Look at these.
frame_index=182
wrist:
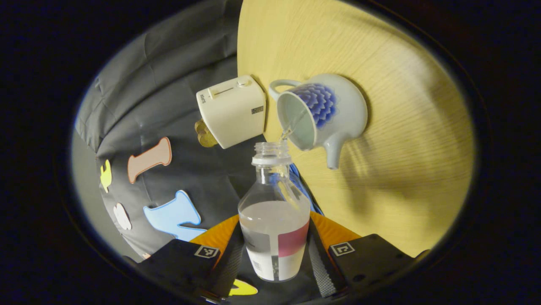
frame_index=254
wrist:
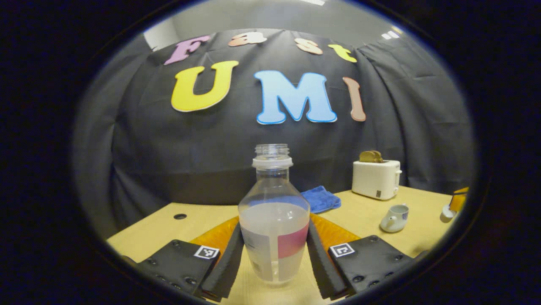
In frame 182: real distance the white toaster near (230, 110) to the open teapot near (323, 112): 10 in.
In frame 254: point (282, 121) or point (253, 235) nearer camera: Point (253, 235).
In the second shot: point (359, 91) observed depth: 24 in.
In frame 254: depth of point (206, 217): 16 in.
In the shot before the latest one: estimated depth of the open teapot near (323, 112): 3 in.
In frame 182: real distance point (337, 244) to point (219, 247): 3 in.
